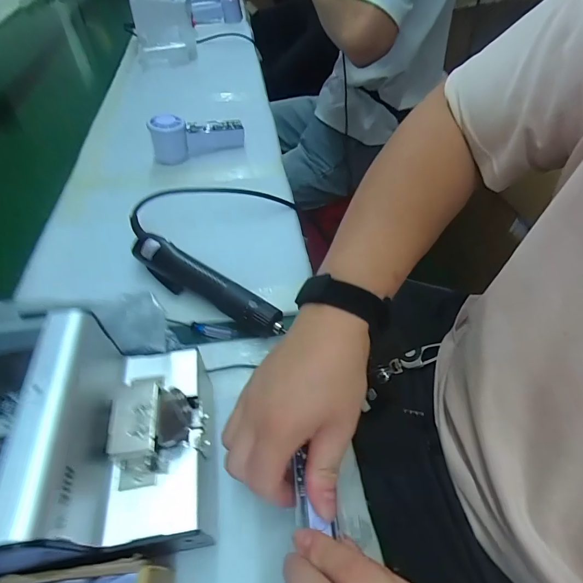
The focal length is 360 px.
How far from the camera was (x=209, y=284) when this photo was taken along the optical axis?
38.5 cm

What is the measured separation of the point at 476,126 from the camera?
27.0cm

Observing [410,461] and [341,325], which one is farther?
[410,461]

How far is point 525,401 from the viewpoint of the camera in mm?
242

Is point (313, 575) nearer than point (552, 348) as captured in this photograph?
Yes

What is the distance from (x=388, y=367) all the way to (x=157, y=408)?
0.287 metres

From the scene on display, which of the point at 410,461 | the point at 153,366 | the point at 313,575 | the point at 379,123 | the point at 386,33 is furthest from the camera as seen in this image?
the point at 379,123

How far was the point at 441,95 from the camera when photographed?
0.303 m

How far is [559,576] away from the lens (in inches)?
8.68

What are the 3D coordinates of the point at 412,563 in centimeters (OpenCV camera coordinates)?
(11.2, 25.4, 33.2)

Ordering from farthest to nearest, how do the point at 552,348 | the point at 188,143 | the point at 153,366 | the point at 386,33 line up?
the point at 188,143 → the point at 386,33 → the point at 153,366 → the point at 552,348

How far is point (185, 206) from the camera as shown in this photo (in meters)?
0.475

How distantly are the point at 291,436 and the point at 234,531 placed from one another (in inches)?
3.89

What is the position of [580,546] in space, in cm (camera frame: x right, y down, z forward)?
(17.2, 15.2, 21.2)

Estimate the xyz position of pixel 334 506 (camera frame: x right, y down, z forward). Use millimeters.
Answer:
(28, 142, 235)

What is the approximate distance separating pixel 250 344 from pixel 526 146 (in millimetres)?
289

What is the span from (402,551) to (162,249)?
1.299ft

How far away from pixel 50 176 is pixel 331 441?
1995 mm

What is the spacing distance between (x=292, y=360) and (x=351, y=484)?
125mm

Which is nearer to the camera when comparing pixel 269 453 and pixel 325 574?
pixel 325 574

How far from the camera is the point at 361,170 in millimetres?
840

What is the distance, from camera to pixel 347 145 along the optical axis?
31.65 inches

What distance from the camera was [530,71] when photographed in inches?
9.24
